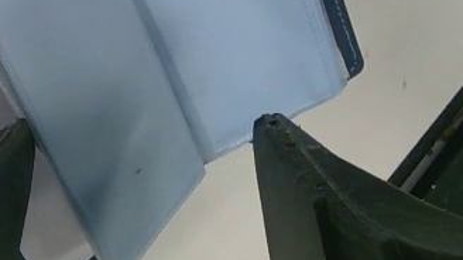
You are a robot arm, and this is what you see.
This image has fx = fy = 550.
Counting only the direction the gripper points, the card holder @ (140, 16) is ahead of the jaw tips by 3.8 centimetres.
